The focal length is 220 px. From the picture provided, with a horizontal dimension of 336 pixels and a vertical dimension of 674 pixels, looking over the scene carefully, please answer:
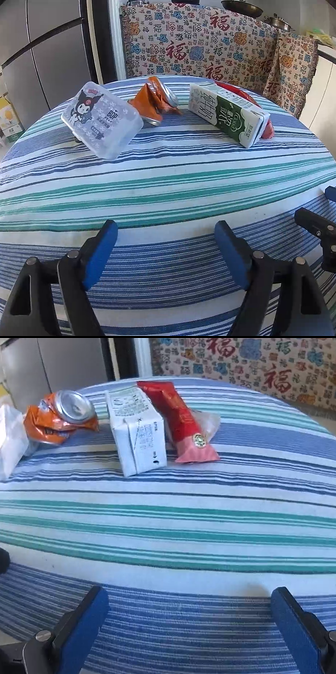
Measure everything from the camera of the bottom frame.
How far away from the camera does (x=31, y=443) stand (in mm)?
232

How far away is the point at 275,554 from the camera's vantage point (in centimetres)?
13.3

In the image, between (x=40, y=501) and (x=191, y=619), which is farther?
(x=40, y=501)

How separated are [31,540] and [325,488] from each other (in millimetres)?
256

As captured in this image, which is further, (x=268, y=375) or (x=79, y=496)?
(x=268, y=375)

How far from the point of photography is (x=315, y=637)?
2.39 inches

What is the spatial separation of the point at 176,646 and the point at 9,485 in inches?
9.58

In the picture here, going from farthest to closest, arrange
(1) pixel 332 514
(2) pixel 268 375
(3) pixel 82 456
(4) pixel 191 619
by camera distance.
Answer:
(2) pixel 268 375
(3) pixel 82 456
(1) pixel 332 514
(4) pixel 191 619

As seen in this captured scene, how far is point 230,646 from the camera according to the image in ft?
0.323

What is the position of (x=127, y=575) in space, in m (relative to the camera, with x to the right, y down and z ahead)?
(-0.025, 0.042, 0.132)

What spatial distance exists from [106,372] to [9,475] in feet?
3.150

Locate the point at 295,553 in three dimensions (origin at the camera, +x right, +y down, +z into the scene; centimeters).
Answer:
(8.4, 3.0, 13.1)

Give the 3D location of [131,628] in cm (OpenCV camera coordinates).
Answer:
(-2.1, 6.6, 10.9)

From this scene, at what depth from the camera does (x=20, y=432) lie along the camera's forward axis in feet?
0.688

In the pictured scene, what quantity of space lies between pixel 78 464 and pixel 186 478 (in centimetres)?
11.4

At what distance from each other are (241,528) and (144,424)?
0.104 m

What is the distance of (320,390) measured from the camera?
2.386 ft

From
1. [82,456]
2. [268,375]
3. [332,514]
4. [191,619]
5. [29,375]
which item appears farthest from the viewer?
[29,375]

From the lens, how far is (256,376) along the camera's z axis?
802mm

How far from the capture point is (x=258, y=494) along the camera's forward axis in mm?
169

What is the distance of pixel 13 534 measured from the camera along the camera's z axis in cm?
16.5

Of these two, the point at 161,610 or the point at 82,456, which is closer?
the point at 161,610

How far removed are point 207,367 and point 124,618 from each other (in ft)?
3.292
